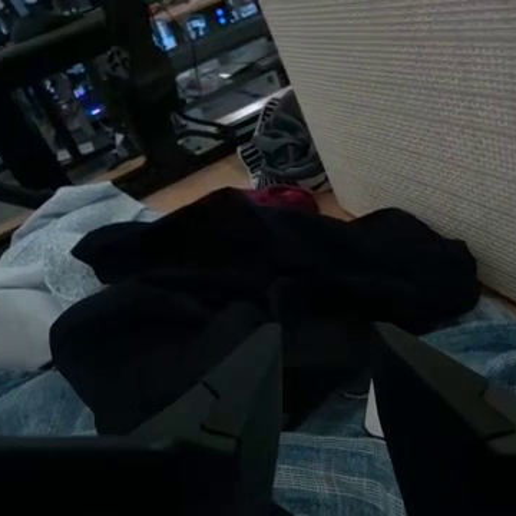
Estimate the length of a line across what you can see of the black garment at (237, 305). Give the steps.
Real span: about 20.7 cm
Opposite edges: (56, 321), (476, 286)
Span in the image = sqrt((476 - 56)^2 + (321 - 286)^2) = 421 px
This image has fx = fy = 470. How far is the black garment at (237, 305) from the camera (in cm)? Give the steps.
Depth = focal length * real span / span in the image = 470 * 20.7 / 421 = 23.1 cm
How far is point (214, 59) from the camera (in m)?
2.641
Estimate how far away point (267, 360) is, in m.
0.082
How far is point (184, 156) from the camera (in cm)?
65.1
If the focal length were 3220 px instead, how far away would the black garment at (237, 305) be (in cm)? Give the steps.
Depth = focal length * real span / span in the image = 3220 * 20.7 / 421 = 158.3 cm
